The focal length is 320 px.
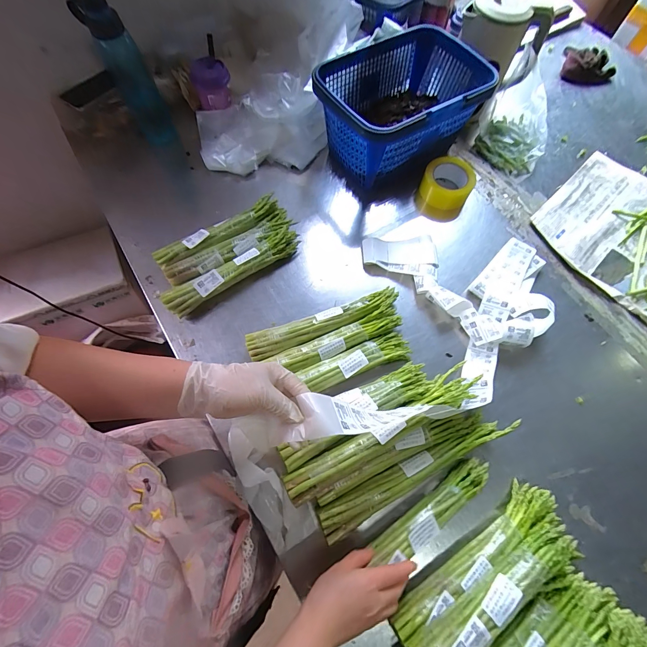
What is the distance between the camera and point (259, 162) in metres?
0.734

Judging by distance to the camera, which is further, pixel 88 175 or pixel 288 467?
pixel 88 175

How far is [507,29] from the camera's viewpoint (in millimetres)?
671

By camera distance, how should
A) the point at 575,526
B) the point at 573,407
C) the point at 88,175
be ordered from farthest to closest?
the point at 88,175 → the point at 573,407 → the point at 575,526

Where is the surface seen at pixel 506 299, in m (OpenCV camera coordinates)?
(0.338, -0.044, 0.585)

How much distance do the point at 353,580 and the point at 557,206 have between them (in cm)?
83.4

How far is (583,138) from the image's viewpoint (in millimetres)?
815

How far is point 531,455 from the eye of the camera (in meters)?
0.523

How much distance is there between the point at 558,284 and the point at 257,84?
778mm

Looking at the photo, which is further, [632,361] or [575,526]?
[632,361]

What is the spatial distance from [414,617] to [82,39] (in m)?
1.126

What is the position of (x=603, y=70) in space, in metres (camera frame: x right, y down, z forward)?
(0.782, -0.706, 0.885)

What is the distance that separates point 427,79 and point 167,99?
632mm

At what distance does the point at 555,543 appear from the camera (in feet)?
1.388

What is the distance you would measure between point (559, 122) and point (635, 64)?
1.321ft

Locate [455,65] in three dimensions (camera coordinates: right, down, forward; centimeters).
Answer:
(30.0, -58.6, 71.9)

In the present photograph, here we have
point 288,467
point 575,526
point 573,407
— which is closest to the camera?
point 288,467

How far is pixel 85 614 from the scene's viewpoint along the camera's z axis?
168 millimetres

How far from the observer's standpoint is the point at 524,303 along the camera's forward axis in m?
0.565

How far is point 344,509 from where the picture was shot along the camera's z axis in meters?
0.445

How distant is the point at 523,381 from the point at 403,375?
0.804 ft

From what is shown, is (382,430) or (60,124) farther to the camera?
(60,124)

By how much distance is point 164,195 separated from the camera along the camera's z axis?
31.41 inches
